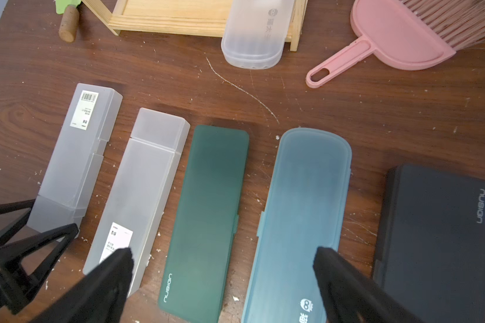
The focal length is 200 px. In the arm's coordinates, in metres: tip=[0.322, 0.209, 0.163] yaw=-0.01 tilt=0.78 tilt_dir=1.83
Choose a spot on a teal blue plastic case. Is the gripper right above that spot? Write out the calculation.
Teal blue plastic case: at (301, 219)
Spot straight below the gripper: (246, 230)
Offset right in the image ~ 0.059 m
Offset up in the image ~ 0.015 m
Image right, in the arm's axes = (cos(yaw), sin(yaw)) = (cos(-0.01), sin(-0.01)) = (1.000, -0.010)
Image up, in the arm's axes = (-sin(yaw), cos(yaw)) = (0.010, 1.000)
Move = offset right * image right + offset up * image up = 0.059 * (1.000, -0.010) + 0.015 * (0.010, 1.000) = (0.059, 0.014) m
Target = tip + move = (0.322, 0.209) + (0.059, 0.014) = (0.381, 0.223) m
Distance to move = sqrt(0.059**2 + 0.014**2) = 0.061 m
Lined up (within 0.02 m)? 0.061 >= 0.02, so no
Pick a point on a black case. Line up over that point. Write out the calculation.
Black case: at (430, 269)
Spot straight below the gripper: (246, 230)
Offset right in the image ~ 0.158 m
Offset up in the image ~ -0.022 m
Image right, in the arm's axes = (cos(yaw), sin(yaw)) = (cos(-0.01), sin(-0.01)) = (1.000, -0.010)
Image up, in the arm's axes = (-sin(yaw), cos(yaw)) = (0.010, 1.000)
Move = offset right * image right + offset up * image up = 0.158 * (1.000, -0.010) + (-0.022) * (0.010, 1.000) = (0.158, -0.024) m
Target = tip + move = (0.322, 0.209) + (0.158, -0.024) = (0.480, 0.185) m
Distance to move = sqrt(0.158**2 + (-0.024)**2) = 0.160 m
Lined up already (within 0.02 m)? 0.160 >= 0.02, so no
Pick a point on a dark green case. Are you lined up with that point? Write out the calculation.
Dark green case: at (193, 282)
Spot straight below the gripper: (246, 230)
Offset right in the image ~ -0.058 m
Offset up in the image ~ -0.049 m
Image right, in the arm's axes = (cos(yaw), sin(yaw)) = (cos(-0.01), sin(-0.01)) = (1.000, -0.010)
Image up, in the arm's axes = (-sin(yaw), cos(yaw)) = (0.010, 1.000)
Move = offset right * image right + offset up * image up = -0.058 * (1.000, -0.010) + (-0.049) * (0.010, 1.000) = (-0.058, -0.048) m
Target = tip + move = (0.322, 0.209) + (-0.058, -0.048) = (0.264, 0.161) m
Distance to move = sqrt((-0.058)**2 + (-0.048)**2) = 0.075 m
Lined up (within 0.02 m)? 0.075 >= 0.02, so no
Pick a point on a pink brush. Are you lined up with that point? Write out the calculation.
Pink brush: at (420, 13)
Spot straight below the gripper: (246, 230)
Offset right in the image ~ 0.214 m
Offset up in the image ~ 0.233 m
Image right, in the arm's axes = (cos(yaw), sin(yaw)) = (cos(-0.01), sin(-0.01)) = (1.000, -0.010)
Image up, in the arm's axes = (-sin(yaw), cos(yaw)) = (0.010, 1.000)
Move = offset right * image right + offset up * image up = 0.214 * (1.000, -0.010) + 0.233 * (0.010, 1.000) = (0.216, 0.231) m
Target = tip + move = (0.322, 0.209) + (0.216, 0.231) = (0.538, 0.440) m
Distance to move = sqrt(0.216**2 + 0.231**2) = 0.316 m
Lined up (within 0.02 m)? 0.316 >= 0.02, so no
